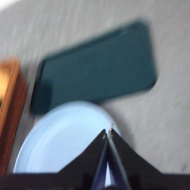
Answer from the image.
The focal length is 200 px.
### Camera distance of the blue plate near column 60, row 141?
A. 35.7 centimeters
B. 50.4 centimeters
A. 35.7 centimeters

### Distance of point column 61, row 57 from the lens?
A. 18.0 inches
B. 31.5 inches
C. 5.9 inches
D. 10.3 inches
A. 18.0 inches

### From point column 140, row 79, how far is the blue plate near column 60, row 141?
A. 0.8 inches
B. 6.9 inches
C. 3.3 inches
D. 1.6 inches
B. 6.9 inches

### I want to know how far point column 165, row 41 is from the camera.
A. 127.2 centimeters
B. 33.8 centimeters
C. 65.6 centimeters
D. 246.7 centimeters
B. 33.8 centimeters

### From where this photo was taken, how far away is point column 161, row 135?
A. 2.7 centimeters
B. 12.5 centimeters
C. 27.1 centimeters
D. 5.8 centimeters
C. 27.1 centimeters

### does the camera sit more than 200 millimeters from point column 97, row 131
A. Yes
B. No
A. Yes

